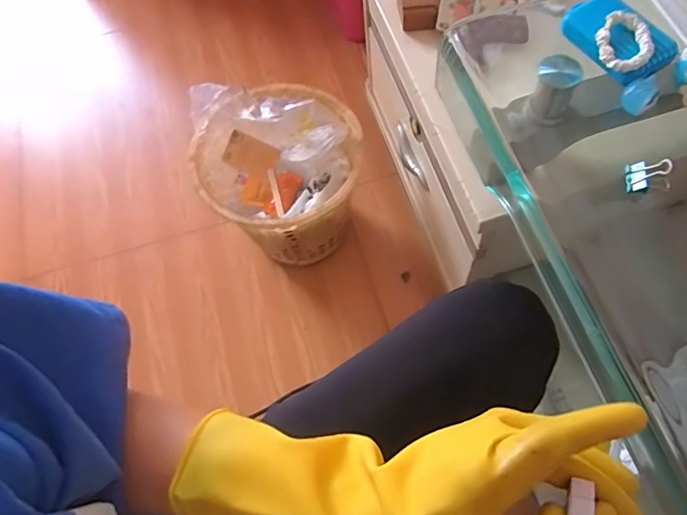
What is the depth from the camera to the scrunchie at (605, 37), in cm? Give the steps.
Edge pixels: (623, 10), (623, 72)
Physical span parallel to the image plane ≈ 5.6 cm
Apparent span = 72 − 10 = 62 px
Focal length ≈ 500 px
Distance from the camera = focal length × physical span / apparent span = 500 × 5.6 / 62 = 45.2 cm
